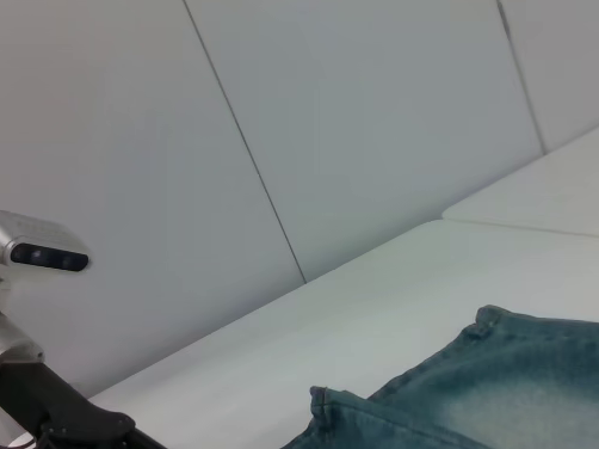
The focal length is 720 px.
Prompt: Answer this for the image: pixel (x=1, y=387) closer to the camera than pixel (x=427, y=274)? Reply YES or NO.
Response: YES

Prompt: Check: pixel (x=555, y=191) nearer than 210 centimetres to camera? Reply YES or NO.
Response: YES

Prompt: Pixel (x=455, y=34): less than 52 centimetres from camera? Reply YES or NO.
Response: NO

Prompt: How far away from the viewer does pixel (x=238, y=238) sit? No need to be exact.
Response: 89 centimetres

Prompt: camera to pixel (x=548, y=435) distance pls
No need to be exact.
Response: 43 centimetres

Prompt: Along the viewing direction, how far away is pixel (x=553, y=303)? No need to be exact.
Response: 59 centimetres

